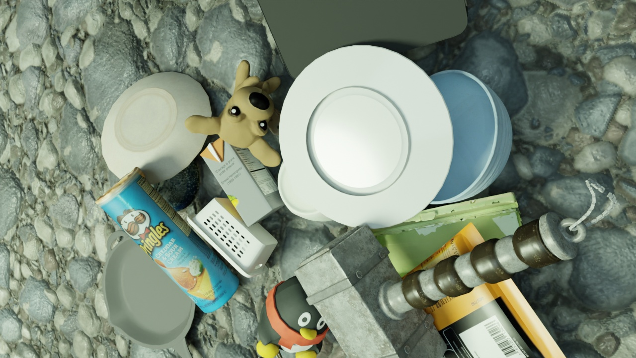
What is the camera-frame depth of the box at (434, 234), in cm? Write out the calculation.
Opposite edges: (389, 252), (518, 203)
Real span across the line of sight ≈ 16.9 cm
Apparent span = √((518 − 389)² + (252 − 203)²) = 138 px
Focal length ≈ 460 px
Depth = focal length × real span / apparent span = 460 × 16.9 / 138 = 56.3 cm
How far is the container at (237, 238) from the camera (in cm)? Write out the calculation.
Opposite edges: (201, 209), (266, 269)
Real span across the line of sight ≈ 12.9 cm
Apparent span = √((266 − 201)² + (269 − 209)²) = 88 px
Depth = focal length × real span / apparent span = 460 × 12.9 / 88 = 67.4 cm
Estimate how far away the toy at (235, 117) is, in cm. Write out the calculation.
Opposite edges: (185, 120), (280, 163)
Real span across the line of sight ≈ 13.9 cm
Apparent span = √((280 − 185)² + (163 − 120)²) = 104 px
Depth = focal length × real span / apparent span = 460 × 13.9 / 104 = 61.5 cm
